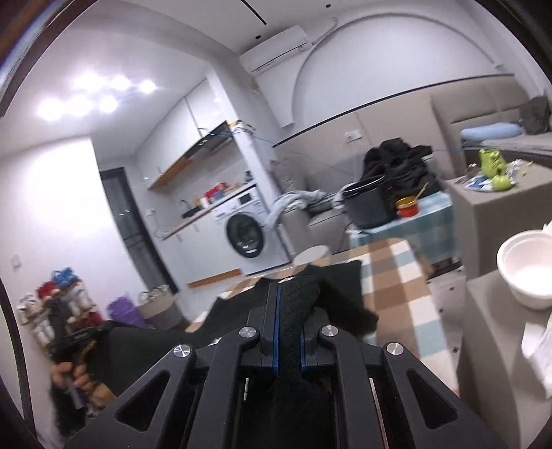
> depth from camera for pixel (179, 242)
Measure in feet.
Roughly 9.6 feet.
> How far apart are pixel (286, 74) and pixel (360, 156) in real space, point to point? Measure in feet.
I'd say 4.9 feet.
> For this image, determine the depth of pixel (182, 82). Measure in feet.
6.5 feet.
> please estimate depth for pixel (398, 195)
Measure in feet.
Roughly 3.7 feet from the viewpoint.
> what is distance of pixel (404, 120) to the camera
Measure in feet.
6.7 feet.
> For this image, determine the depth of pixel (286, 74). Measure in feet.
It's roughly 7.2 feet from the lens.
